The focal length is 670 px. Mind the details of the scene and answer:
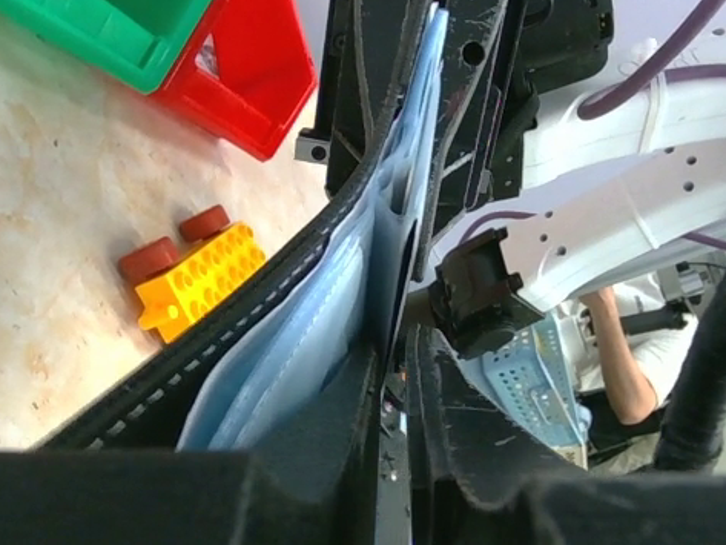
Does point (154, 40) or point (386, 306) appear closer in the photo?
point (386, 306)

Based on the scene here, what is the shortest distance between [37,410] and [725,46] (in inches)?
15.83

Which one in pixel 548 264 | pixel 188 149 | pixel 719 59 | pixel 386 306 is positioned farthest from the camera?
pixel 548 264

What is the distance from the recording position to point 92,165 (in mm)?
342

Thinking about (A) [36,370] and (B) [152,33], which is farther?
(B) [152,33]

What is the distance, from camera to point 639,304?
4.671 feet

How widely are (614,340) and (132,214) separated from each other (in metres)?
1.30

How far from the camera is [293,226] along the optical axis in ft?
1.77

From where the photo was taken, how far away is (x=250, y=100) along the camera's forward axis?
0.47m

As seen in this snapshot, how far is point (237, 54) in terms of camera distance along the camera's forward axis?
0.48 meters

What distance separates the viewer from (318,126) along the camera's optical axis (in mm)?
264

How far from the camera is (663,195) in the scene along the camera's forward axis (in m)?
0.47

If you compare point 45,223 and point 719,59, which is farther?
point 719,59

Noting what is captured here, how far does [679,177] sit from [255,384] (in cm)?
45.3

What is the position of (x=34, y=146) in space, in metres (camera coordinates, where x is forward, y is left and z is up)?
(0.310, 0.150, 0.058)

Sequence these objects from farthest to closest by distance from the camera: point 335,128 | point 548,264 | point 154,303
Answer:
point 548,264 > point 154,303 > point 335,128

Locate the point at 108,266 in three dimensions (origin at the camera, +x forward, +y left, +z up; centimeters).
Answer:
(32.8, 12.3, 0.3)

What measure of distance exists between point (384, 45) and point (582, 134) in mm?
191

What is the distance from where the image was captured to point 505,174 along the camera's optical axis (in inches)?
14.79

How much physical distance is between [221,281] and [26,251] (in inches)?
3.97

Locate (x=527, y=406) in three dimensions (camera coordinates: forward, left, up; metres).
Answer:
(0.941, -0.236, -0.191)

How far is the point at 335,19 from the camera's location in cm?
24.4

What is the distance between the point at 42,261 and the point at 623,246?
0.39 meters
